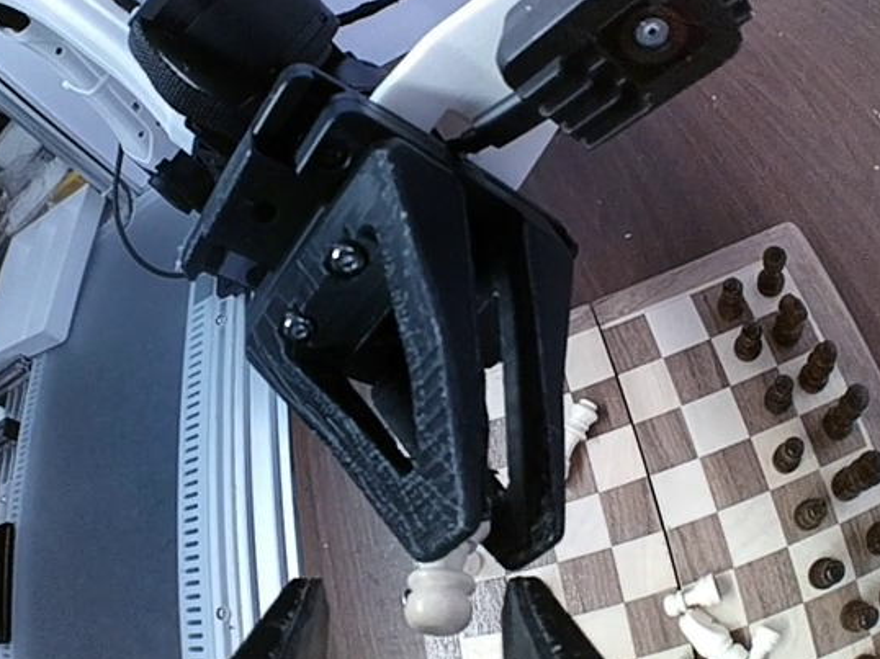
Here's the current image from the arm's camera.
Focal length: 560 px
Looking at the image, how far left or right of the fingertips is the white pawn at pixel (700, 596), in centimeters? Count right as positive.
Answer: 13.8
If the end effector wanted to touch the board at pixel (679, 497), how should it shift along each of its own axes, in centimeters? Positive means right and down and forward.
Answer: 13.8, 10.1, 12.8
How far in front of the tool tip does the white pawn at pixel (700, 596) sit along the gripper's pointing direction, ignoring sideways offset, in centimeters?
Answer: 7.9
